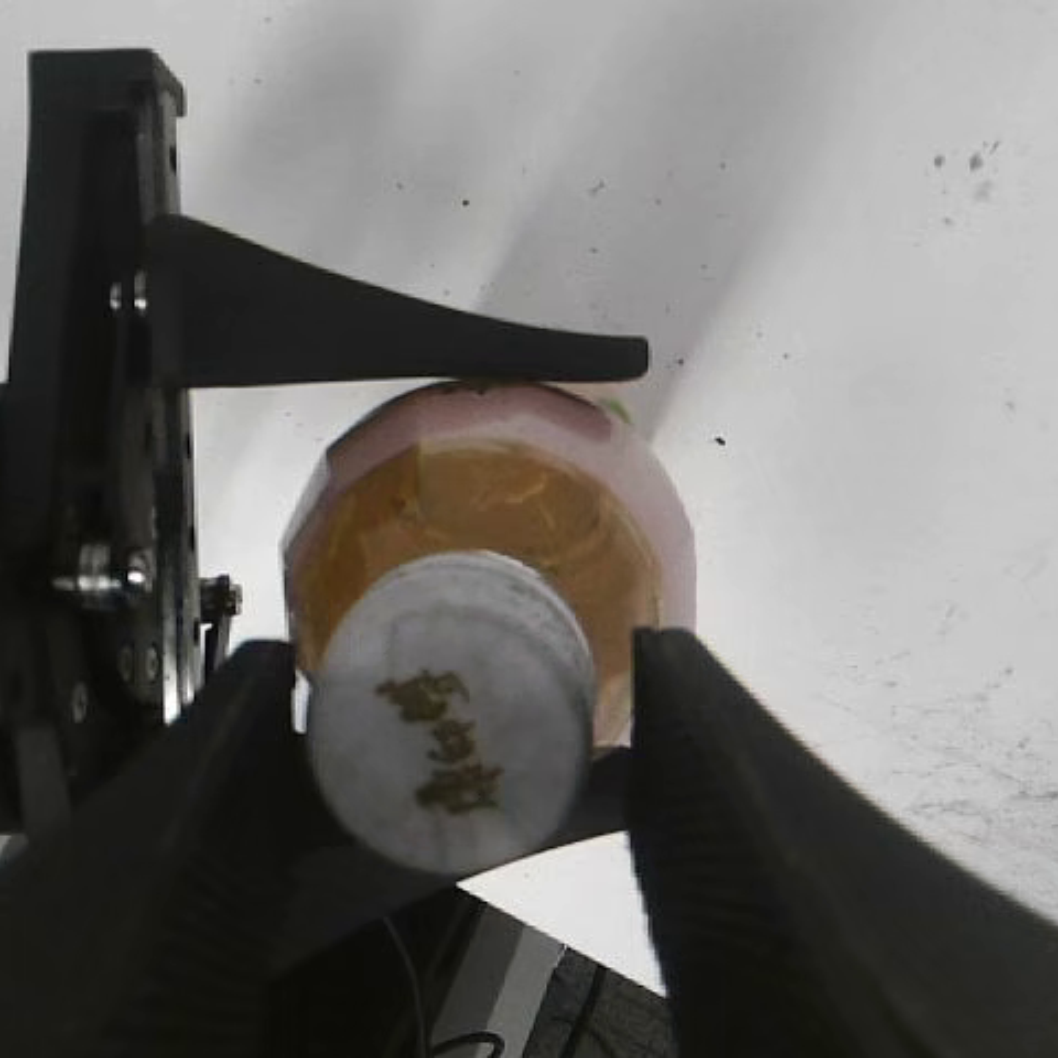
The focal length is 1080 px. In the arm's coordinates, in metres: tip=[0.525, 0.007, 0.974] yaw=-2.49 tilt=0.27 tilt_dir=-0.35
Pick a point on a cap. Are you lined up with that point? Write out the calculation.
Cap: pixel (450, 743)
Spot straight below the gripper: (464, 715)
Gap right in the image: about 0.000 m
Gap up in the image: about 0.002 m
Image right, in the arm's axes = (cos(yaw), sin(yaw)) = (cos(-2.49), sin(-2.49)) = (-0.795, -0.606)
Image up, in the arm's axes = (-sin(yaw), cos(yaw)) = (0.606, -0.795)
Move = gap right * image right + gap up * image up = 0.000 * (-0.795, -0.606) + 0.002 * (0.606, -0.795) = (0.001, -0.002) m
New position = tip + move = (0.525, 0.007) + (0.001, -0.002) = (0.526, 0.005) m
Length of the move = sqrt(0.001^2 + (-0.002)^2) = 0.002 m
Lined up (within 0.02 m)? 0.002 < 0.02, so yes
